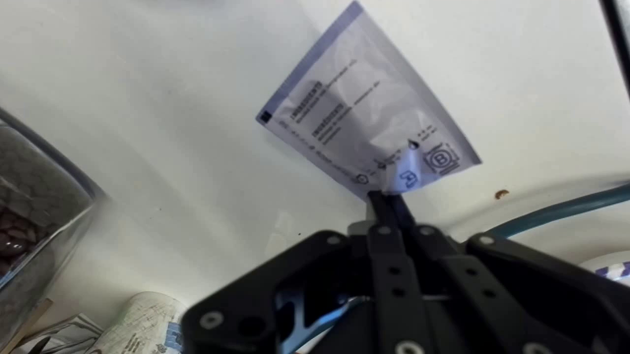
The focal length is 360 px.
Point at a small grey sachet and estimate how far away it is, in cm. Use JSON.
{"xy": [367, 103], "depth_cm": 14.5}
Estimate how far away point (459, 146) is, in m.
0.149
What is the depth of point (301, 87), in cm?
14.7
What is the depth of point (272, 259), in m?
0.110
